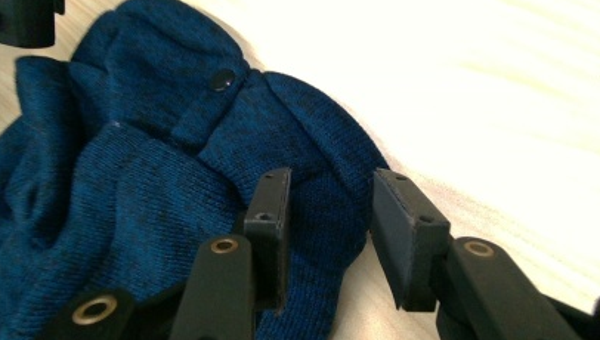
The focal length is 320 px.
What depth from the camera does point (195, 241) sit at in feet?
0.301

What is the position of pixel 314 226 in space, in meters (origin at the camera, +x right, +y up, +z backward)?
(0.004, -0.017, -0.096)

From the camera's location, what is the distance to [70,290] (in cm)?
9.5

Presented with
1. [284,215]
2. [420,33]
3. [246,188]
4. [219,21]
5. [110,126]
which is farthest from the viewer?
[219,21]

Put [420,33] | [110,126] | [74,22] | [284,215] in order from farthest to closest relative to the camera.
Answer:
[74,22]
[420,33]
[110,126]
[284,215]

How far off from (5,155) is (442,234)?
0.617 ft

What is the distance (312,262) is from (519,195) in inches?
3.25

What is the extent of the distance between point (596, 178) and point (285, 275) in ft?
0.383

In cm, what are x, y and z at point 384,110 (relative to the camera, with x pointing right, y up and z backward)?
(3.7, 2.6, -13.8)

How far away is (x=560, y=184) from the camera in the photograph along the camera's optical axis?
116 mm

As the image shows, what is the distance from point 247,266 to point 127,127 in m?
0.079

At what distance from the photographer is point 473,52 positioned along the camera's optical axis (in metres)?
0.135

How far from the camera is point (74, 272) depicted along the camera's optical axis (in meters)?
0.095

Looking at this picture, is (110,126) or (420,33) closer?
(110,126)

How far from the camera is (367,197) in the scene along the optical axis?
0.099m

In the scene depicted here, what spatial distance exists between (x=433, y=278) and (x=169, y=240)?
70 mm

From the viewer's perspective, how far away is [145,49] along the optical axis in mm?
144

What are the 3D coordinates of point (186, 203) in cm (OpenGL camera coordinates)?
(-3.3, -1.0, -9.3)

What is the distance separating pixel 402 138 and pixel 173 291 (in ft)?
0.343

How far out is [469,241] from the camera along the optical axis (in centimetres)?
6.9

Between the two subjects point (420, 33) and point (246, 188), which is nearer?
point (246, 188)

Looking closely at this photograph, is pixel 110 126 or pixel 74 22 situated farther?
pixel 74 22

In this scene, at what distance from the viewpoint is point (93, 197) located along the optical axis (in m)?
0.118
